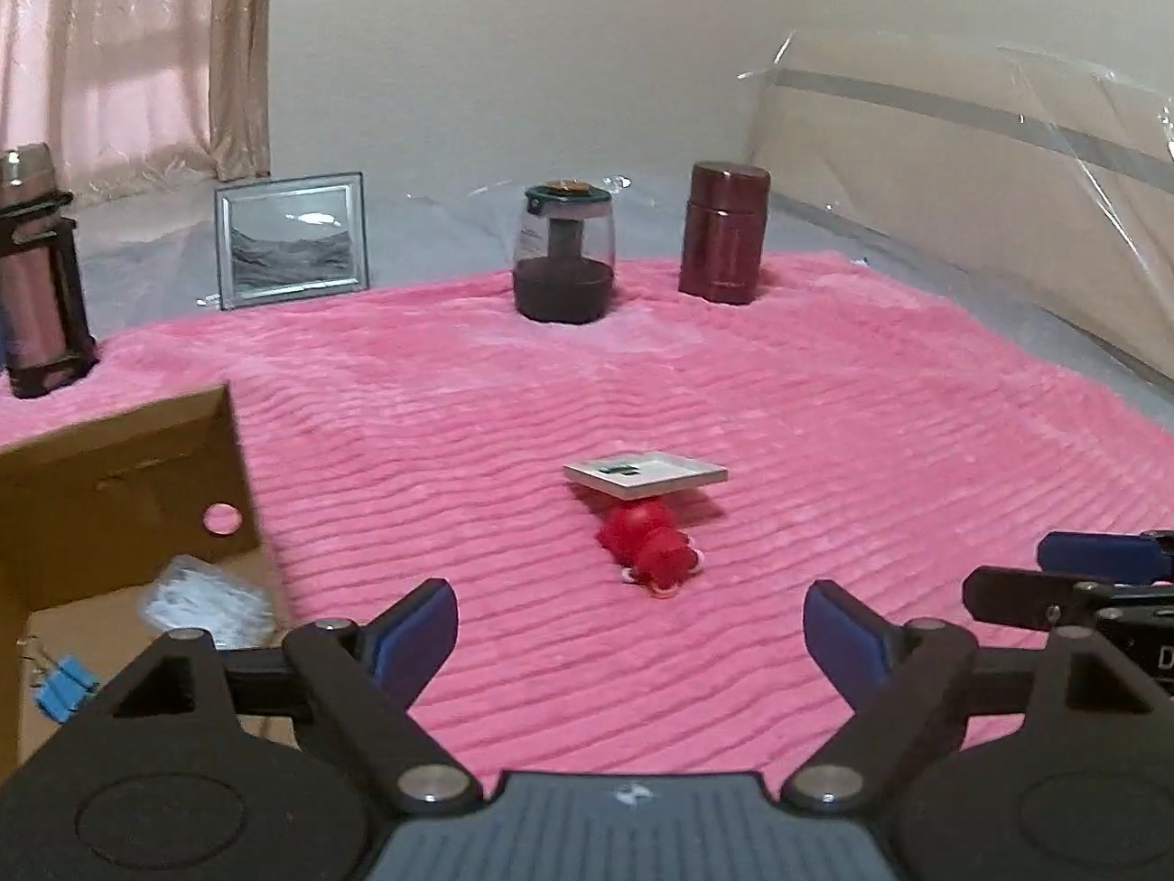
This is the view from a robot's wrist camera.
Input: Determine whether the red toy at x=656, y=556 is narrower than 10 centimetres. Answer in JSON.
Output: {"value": true}
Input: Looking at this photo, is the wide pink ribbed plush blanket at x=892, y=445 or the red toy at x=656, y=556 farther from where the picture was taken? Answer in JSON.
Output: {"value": "wide pink ribbed plush blanket"}
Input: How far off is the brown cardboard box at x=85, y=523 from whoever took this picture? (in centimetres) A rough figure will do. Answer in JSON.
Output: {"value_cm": 32}
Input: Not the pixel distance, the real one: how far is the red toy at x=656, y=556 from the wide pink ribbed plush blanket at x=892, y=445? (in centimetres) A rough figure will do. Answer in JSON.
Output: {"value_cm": 31}
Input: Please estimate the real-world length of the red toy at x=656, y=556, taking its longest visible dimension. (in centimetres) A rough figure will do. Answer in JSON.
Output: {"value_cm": 6}
